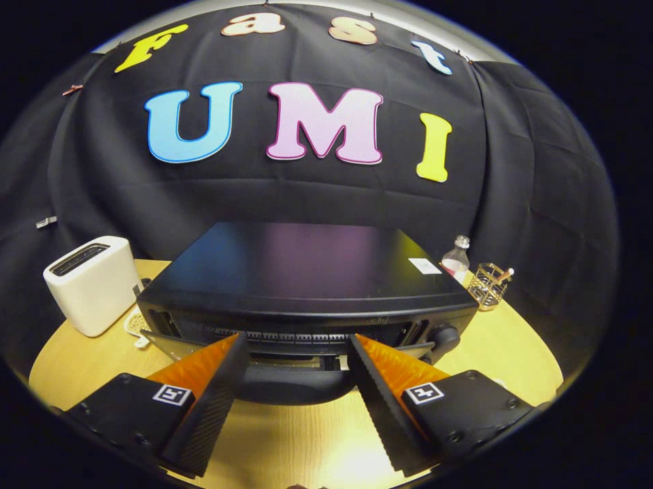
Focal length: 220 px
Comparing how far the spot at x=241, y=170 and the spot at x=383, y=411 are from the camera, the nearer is the spot at x=383, y=411.
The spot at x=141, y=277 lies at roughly 42.3 cm from the camera.
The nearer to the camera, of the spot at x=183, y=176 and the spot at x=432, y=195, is the spot at x=183, y=176.
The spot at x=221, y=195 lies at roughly 58.6 cm from the camera.
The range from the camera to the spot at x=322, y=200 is 67.1 cm.
